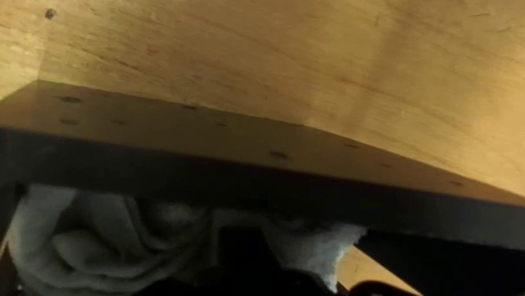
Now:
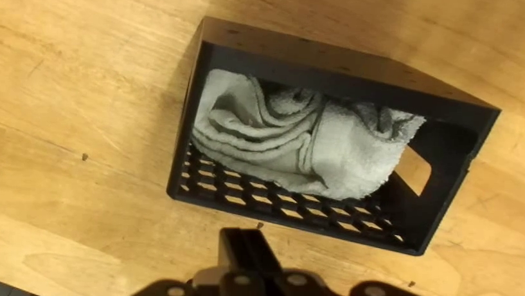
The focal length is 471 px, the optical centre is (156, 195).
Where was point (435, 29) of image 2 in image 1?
[354, 90]
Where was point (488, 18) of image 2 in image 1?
[414, 73]
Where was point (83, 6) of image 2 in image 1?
out of view
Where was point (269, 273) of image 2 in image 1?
on the gripper
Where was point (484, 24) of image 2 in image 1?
[410, 80]
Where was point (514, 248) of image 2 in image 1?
out of view
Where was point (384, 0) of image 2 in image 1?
[287, 56]
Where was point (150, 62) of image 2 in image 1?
out of view
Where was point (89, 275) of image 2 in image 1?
out of view
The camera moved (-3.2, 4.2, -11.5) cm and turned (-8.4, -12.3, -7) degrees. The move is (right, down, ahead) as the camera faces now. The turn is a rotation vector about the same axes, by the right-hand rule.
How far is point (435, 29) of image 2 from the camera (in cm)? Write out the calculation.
Match in image 1: (354, 90)
Lens distortion: small
With the camera's turn undone = (354, 90) rotated by (8.4, 12.3, 7) degrees = (519, 32)
Disparity in x = 519 − 435 = 84 px
Pixels from centre = 519 − 156 = 363 px
Depth = (focal length × move right − pixels from centre × move ahead) ÷ disparity = (471 × (-3.2) − 363 × (-11.5)) ÷ 84 = (-1507.2 − (-4174.5)) ÷ 84 = 2667.3 ÷ 84 = 31.8 cm
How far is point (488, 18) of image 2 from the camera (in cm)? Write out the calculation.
Match in image 1: (414, 73)
Lens distortion: small
With the camera's turn undone = (414, 73) rotated by (8.4, 12.3, 7) degrees = (606, 15)
Disparity in x = 606 − 488 = 118 px
Pixels from centre = 606 − 156 = 450 px
Depth = (focal length × move right − pixels from centre × move ahead) ÷ disparity = (471 × (-3.2) − 450 × (-11.5)) ÷ 118 = (-1507.2 − (-5175)) ÷ 118 = 3667.8 ÷ 118 = 31.1 cm
